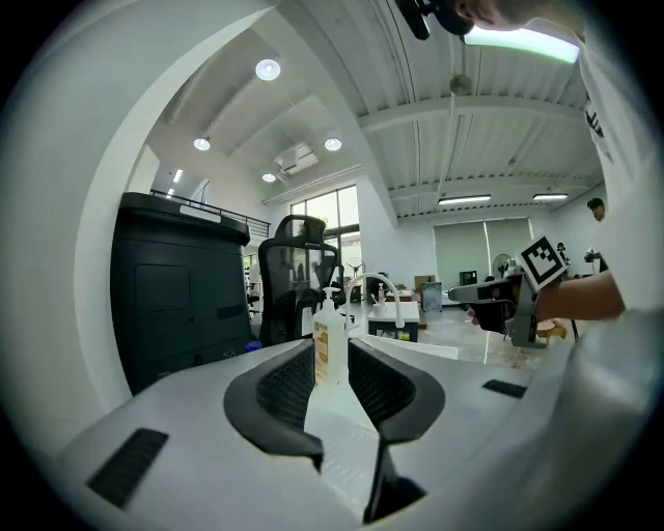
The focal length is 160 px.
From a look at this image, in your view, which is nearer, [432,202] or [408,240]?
[432,202]

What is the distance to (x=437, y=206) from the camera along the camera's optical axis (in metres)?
4.033

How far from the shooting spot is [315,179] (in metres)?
5.798

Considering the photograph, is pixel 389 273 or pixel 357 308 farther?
pixel 389 273

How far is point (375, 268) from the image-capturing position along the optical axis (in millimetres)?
5196

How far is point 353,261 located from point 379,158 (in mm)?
3831

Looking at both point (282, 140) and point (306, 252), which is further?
point (282, 140)

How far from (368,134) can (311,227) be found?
1.684m

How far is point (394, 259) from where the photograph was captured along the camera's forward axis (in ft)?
16.236

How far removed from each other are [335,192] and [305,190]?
1.324 metres

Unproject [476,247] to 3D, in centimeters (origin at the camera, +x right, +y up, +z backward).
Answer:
(460.5, 54.2, -399.5)

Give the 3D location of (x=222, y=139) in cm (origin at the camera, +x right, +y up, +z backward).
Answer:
(-400.0, 452.4, -407.0)

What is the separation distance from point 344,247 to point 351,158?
3.414 meters

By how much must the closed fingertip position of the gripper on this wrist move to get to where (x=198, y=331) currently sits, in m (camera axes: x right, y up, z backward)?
(-0.419, -0.153, -0.262)

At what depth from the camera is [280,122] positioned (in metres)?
3.960

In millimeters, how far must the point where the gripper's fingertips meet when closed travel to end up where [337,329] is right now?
392

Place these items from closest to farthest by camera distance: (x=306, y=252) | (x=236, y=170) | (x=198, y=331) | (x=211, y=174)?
(x=198, y=331)
(x=306, y=252)
(x=211, y=174)
(x=236, y=170)

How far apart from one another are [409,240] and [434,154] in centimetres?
314.2

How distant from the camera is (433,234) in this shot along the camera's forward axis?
4.503m

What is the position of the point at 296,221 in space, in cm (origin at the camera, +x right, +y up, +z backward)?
(-20.1, 23.3, -82.6)

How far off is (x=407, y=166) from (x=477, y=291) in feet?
9.705

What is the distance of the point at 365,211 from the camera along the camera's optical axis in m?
5.452

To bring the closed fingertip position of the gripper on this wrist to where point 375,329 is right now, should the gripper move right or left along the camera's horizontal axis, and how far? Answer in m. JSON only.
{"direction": "right", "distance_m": 0.345}

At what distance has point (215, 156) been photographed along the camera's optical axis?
14.628 ft

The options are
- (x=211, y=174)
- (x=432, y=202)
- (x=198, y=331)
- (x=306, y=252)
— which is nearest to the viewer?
(x=198, y=331)

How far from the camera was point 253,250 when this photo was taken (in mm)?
6363

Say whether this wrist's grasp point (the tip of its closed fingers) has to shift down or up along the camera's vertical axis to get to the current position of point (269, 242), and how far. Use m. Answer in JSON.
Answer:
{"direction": "up", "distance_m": 0.160}
